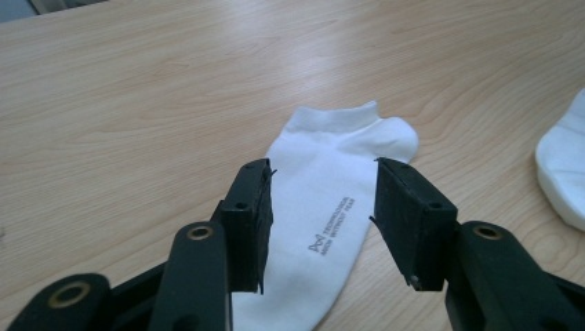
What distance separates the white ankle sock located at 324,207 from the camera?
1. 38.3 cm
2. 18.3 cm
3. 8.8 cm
2

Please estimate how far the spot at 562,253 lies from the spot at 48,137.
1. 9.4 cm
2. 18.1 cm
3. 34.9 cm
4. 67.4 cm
3

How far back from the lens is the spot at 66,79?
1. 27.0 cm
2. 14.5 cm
1

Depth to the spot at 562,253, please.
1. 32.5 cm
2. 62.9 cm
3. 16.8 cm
3

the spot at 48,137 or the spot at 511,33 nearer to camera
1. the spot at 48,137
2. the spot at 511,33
1

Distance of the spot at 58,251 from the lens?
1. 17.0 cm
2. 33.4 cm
1

